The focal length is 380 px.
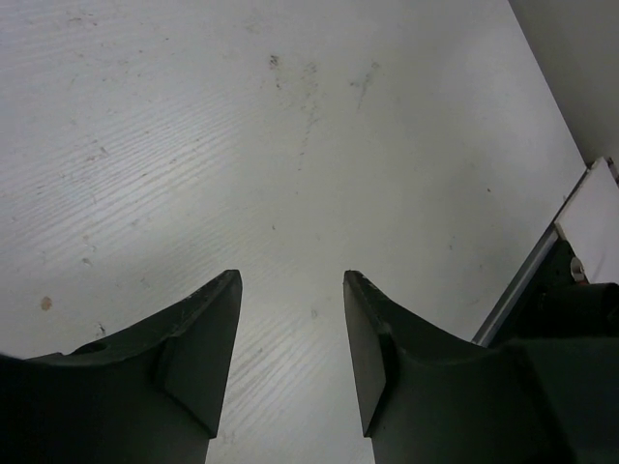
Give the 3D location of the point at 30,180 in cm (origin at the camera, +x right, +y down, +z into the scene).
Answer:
(-12.7, -2.7, 17.4)

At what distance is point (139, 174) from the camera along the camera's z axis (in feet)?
0.656

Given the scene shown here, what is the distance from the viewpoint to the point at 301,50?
27.3 centimetres

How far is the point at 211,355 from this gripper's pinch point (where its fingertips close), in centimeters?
5.0

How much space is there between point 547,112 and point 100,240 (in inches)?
20.57

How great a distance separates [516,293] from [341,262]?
21.0 centimetres

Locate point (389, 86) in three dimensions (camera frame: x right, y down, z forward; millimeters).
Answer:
(74, -128, 317)

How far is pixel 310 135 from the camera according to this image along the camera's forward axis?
26.5 cm

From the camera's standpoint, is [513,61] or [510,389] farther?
[513,61]

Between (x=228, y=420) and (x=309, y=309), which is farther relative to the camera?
(x=309, y=309)

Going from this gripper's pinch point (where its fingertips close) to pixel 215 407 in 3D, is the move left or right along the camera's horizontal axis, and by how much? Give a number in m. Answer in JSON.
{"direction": "left", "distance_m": 0.021}

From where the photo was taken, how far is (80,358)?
6.6cm

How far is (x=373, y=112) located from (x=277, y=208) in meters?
0.126

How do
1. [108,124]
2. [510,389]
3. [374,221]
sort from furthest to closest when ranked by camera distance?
[374,221] → [108,124] → [510,389]

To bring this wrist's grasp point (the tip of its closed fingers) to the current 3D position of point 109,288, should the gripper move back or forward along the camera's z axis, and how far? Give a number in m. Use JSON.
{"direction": "forward", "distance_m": 0.034}

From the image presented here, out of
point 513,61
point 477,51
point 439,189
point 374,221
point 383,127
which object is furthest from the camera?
point 513,61

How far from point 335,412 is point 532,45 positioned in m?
0.543

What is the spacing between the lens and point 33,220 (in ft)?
0.563

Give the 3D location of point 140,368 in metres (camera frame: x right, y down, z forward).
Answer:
(-0.027, 0.022, 0.062)

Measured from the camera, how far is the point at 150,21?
21.7 centimetres

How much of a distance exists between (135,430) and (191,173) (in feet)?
0.559

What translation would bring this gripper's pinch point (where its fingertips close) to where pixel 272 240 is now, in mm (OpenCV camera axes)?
(-14, -15, 86)

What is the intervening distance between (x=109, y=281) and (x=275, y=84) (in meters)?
0.164

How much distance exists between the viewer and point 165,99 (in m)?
0.214

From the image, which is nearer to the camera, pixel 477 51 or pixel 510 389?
pixel 510 389

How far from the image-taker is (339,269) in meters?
0.259

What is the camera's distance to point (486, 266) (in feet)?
1.141
